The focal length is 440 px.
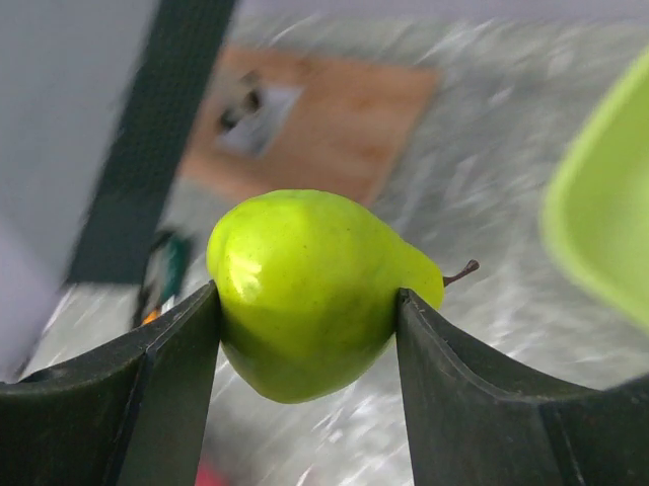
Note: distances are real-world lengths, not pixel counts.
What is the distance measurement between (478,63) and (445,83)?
0.037m

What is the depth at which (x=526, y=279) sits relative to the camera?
1.166ft

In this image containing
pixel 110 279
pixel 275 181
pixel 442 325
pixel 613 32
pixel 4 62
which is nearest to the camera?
pixel 442 325

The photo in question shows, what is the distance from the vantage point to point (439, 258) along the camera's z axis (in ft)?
1.314

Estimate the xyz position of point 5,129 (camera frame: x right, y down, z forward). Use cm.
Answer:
(-21.1, -7.5, 28.8)

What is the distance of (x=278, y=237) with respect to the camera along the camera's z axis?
0.405 feet

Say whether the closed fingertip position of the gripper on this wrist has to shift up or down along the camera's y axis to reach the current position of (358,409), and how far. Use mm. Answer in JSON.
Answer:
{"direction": "down", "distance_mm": 130}

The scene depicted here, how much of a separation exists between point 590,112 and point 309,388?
37.3cm

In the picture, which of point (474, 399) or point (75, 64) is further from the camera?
point (75, 64)

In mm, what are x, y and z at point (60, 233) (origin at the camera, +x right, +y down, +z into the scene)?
(-135, -5, 224)

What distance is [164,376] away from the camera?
8.9cm

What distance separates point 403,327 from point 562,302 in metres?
0.268

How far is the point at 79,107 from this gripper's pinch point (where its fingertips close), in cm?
17.3

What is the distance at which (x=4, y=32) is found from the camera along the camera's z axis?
31.5 cm

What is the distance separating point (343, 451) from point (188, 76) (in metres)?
0.322

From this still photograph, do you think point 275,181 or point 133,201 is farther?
point 275,181

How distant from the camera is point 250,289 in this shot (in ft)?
0.403

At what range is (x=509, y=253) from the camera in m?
0.370

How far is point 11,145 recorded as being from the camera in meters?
0.279

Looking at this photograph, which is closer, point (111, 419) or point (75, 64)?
point (111, 419)

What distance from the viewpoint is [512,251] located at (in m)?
0.369

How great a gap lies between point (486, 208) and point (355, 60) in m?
0.268

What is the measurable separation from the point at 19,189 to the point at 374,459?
32.7 centimetres

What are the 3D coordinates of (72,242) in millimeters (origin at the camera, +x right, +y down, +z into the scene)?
(-124, 0, 216)

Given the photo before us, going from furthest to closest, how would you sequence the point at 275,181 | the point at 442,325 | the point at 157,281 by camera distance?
the point at 157,281, the point at 275,181, the point at 442,325

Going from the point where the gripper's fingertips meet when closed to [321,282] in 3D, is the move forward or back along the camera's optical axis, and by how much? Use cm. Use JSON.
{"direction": "back", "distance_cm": 2.8}

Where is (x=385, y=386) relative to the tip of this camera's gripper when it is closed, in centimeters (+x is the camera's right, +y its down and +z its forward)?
(5.9, 10.7, 23.5)
